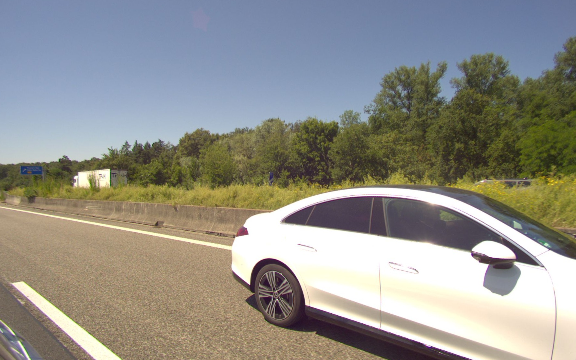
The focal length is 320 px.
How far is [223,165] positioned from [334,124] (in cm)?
1612

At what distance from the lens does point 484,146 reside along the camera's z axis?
52.4m

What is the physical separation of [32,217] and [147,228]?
1002 centimetres

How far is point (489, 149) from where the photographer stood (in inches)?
1984

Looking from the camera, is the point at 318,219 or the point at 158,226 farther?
the point at 158,226

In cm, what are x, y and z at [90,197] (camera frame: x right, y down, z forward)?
(-1113, 97, 1781)

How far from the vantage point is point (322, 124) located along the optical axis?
133ft

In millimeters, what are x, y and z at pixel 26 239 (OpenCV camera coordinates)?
(-7523, 1668, 9023)

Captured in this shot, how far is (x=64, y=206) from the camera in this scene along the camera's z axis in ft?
65.0

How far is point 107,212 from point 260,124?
120 feet

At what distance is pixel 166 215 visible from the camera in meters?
12.1

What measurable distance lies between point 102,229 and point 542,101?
7419cm

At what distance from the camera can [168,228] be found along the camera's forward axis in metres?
11.5

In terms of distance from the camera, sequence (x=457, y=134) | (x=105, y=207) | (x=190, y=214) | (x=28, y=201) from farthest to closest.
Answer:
(x=457, y=134) → (x=28, y=201) → (x=105, y=207) → (x=190, y=214)

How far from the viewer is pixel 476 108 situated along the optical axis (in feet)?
180

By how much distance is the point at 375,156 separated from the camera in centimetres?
3388

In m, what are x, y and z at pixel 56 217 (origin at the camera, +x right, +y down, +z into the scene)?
(-11.83, 1.86, 16.13)

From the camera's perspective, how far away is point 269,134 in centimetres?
4201

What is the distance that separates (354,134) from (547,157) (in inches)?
652

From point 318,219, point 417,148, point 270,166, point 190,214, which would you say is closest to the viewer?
point 318,219

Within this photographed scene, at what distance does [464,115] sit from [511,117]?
687 cm

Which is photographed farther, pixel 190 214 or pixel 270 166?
pixel 270 166

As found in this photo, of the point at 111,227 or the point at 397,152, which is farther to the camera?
the point at 397,152
